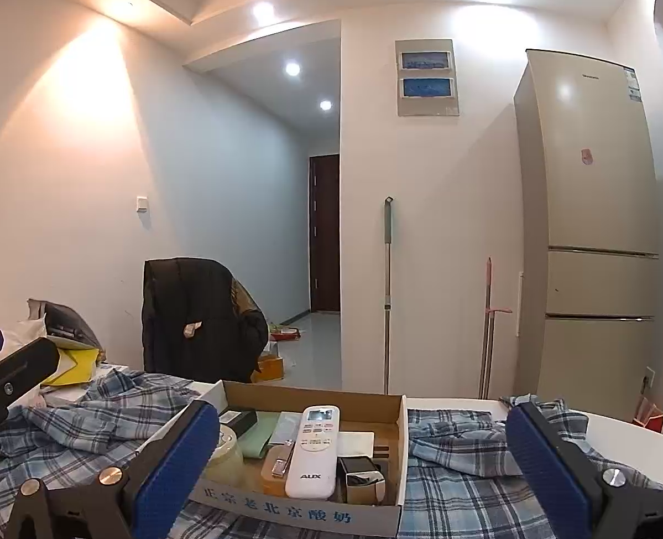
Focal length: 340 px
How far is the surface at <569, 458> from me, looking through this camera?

Its depth is about 0.2 feet.

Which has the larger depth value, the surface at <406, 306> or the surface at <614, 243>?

the surface at <406, 306>

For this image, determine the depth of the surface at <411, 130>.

Maybe 5.4 feet.

